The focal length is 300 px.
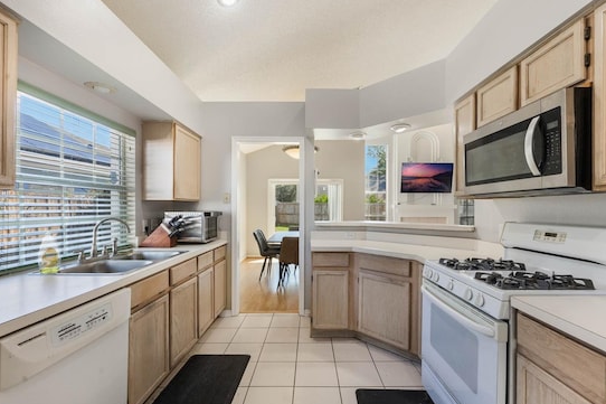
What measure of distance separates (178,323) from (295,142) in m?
2.11

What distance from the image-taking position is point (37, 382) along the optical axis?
3.40 feet

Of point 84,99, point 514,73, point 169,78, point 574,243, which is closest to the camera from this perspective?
point 574,243

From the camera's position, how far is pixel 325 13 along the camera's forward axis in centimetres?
254

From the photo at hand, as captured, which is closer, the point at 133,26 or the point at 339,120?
the point at 133,26

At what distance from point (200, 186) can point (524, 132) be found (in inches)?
116

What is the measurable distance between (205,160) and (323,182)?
362cm

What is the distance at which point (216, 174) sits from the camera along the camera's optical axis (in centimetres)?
336

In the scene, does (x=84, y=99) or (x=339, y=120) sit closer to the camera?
(x=84, y=99)

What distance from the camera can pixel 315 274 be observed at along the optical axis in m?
2.67

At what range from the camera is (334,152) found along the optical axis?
6.67 meters

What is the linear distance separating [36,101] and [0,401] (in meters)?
1.60

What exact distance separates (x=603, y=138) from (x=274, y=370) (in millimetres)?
2292

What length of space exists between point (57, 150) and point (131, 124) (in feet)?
2.72

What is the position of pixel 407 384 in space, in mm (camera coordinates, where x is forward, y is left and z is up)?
(1965, -718, -1248)

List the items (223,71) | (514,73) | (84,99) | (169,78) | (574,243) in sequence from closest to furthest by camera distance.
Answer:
(574,243)
(514,73)
(84,99)
(169,78)
(223,71)

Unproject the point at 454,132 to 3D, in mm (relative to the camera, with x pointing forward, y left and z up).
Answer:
(2242, -1159, 524)

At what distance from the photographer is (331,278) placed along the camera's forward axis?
8.71 ft

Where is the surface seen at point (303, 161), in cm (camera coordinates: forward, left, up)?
(327, -1, 43)

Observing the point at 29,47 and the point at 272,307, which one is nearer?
the point at 29,47

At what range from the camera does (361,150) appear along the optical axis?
21.6ft

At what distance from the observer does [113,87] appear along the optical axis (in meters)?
2.07

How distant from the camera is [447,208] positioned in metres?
4.82
